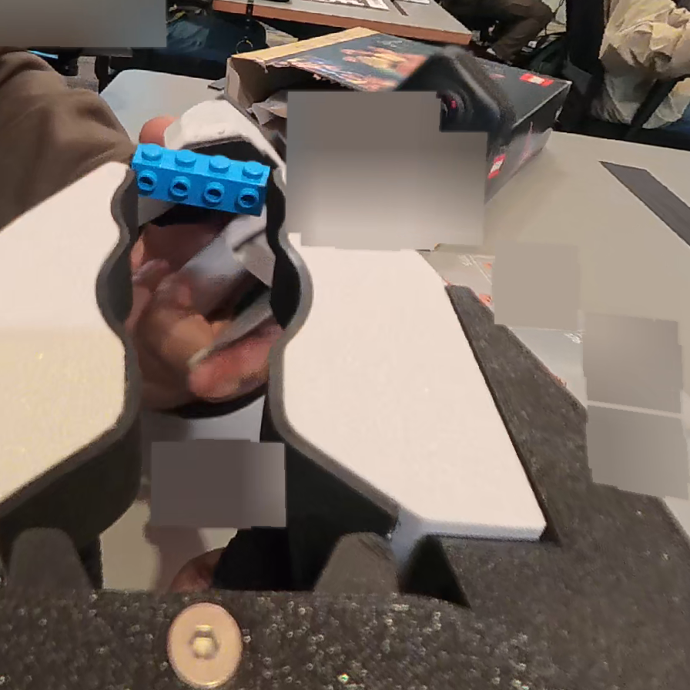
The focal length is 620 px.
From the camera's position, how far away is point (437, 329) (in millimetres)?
94

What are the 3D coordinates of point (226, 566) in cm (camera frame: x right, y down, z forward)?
(-4.9, 8.1, 25.8)

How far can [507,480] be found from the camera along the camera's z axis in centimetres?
7.8

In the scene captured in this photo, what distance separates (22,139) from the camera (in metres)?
0.316

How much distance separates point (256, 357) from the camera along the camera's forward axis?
20.1cm

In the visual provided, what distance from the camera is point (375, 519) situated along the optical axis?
7.3cm

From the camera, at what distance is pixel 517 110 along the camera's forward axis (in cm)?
59.3

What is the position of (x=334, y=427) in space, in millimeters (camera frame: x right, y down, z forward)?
(-2, 9, 78)

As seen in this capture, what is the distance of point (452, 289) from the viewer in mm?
101

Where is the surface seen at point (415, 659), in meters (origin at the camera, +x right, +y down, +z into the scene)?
(0.004, 0.024, 0.059)

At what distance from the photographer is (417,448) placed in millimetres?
78

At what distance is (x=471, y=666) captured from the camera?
59 mm
